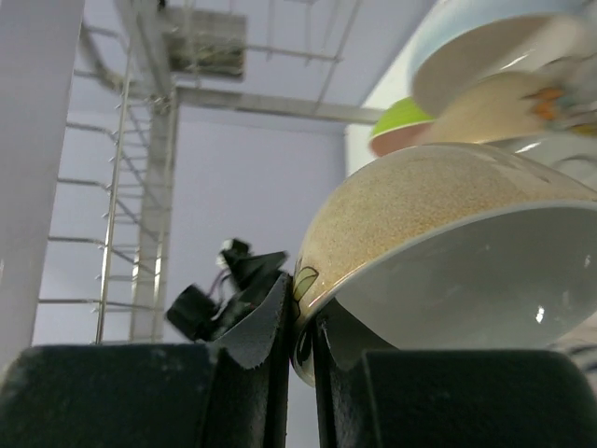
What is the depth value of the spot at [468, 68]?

253 millimetres

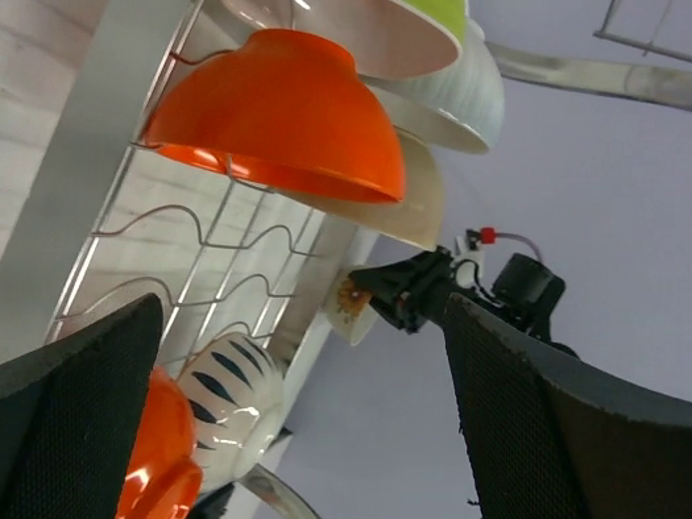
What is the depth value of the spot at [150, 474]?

219 millimetres

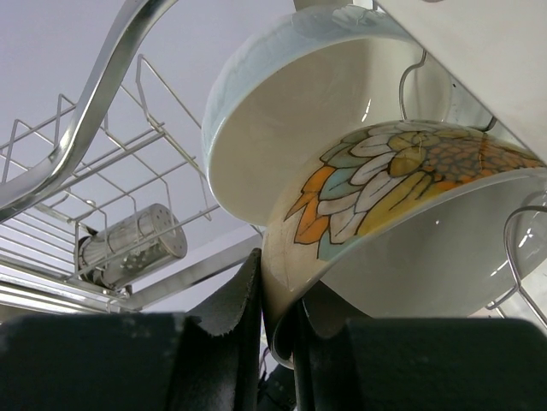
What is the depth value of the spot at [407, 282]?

177 millimetres

